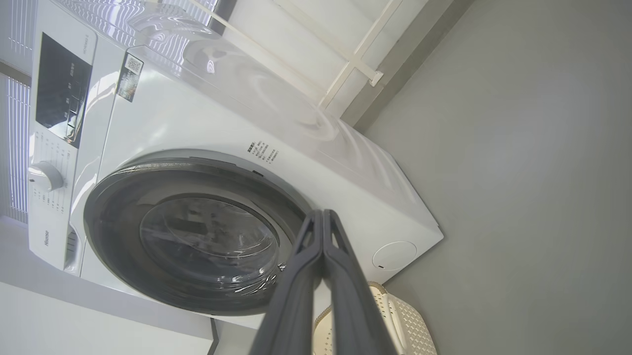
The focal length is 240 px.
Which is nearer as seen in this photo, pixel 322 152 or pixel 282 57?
pixel 322 152

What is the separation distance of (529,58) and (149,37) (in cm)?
83.0

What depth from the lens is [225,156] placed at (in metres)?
0.393

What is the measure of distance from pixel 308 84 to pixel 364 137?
0.545 meters

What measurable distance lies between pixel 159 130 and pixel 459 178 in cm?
64.9

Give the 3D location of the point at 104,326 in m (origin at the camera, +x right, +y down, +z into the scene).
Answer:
(-1.267, 0.906, 1.379)

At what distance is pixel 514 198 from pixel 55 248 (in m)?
0.984

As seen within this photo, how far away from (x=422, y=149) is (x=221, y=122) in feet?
2.063

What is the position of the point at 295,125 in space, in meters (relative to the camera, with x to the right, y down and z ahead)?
(-0.038, -0.101, 0.475)

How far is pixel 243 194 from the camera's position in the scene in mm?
399

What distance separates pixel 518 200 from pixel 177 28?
757 mm

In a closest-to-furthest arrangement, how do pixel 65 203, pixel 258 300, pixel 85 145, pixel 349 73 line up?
1. pixel 85 145
2. pixel 65 203
3. pixel 258 300
4. pixel 349 73

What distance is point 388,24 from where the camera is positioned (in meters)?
1.057

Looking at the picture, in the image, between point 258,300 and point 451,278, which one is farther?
point 258,300

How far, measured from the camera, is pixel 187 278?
0.580m

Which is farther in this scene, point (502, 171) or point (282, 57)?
point (282, 57)

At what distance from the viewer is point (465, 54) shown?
784mm

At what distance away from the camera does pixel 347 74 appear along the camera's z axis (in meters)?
1.071

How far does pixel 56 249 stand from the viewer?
50.9cm

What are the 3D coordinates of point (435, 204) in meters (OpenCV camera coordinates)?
(0.316, 0.073, 0.624)

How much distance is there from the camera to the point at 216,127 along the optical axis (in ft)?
1.222

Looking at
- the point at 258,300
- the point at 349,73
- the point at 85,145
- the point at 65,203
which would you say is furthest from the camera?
the point at 349,73

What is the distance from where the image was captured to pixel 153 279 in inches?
21.36
